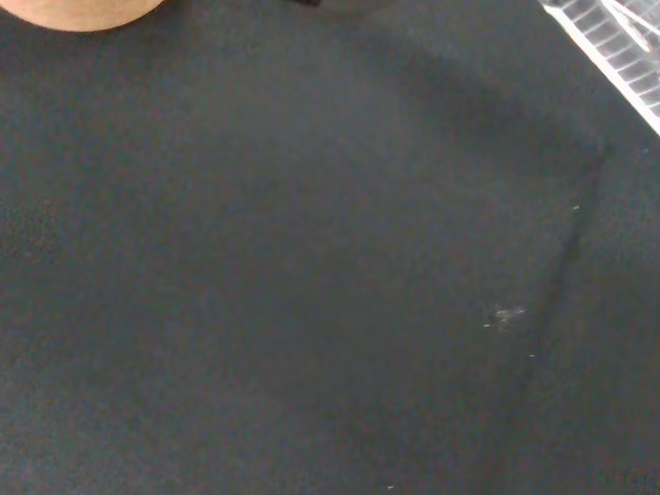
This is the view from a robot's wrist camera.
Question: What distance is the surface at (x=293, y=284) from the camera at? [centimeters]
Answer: Roughly 22.4 centimetres

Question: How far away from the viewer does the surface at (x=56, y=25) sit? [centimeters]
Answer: Roughly 22.7 centimetres

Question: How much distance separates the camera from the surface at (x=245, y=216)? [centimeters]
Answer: Roughly 22.7 centimetres

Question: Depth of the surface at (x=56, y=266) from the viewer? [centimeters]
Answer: Roughly 21.0 centimetres

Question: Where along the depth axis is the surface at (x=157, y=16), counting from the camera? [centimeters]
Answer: Roughly 23.9 centimetres

